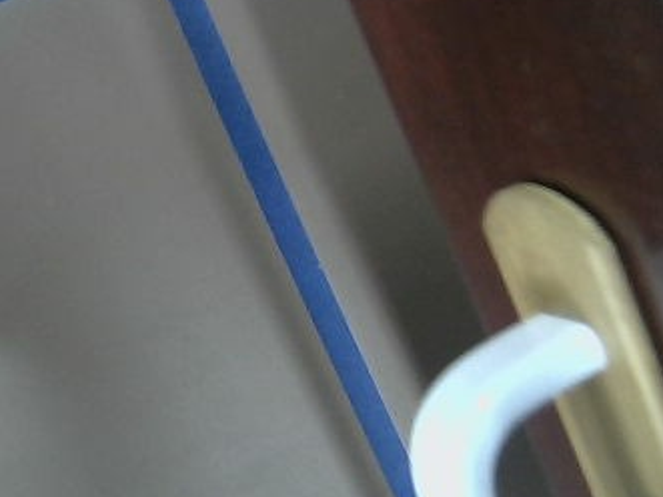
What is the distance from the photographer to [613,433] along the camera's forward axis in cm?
16.3

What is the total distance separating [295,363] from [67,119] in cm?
10.2

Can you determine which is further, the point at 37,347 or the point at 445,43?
the point at 37,347

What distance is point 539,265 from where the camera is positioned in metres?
0.160

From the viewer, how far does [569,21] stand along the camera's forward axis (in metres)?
0.136

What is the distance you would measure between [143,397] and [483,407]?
162 mm

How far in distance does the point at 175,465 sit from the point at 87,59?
124mm

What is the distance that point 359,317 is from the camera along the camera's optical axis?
29.7 centimetres

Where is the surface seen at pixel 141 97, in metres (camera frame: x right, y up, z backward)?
(-0.056, 0.044, -0.269)

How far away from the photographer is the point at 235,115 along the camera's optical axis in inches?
10.98

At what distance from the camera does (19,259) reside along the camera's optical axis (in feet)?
0.852

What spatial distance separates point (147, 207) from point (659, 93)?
17.6 centimetres

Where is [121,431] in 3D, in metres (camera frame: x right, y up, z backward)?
(-0.063, -0.055, -0.273)

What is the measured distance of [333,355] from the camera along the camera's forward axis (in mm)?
295

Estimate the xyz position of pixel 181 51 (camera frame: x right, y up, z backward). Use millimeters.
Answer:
(-44, 58, -272)

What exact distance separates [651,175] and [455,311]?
0.179 meters

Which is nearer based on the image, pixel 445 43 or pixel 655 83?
pixel 655 83

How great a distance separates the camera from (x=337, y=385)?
296 millimetres

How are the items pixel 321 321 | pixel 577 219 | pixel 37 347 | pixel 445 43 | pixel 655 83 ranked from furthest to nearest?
pixel 321 321 > pixel 37 347 > pixel 445 43 > pixel 577 219 > pixel 655 83

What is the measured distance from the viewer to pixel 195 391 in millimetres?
280

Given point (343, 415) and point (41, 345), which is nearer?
point (41, 345)

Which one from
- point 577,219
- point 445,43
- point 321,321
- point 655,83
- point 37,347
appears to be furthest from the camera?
point 321,321

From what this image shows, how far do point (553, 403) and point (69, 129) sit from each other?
0.507 ft
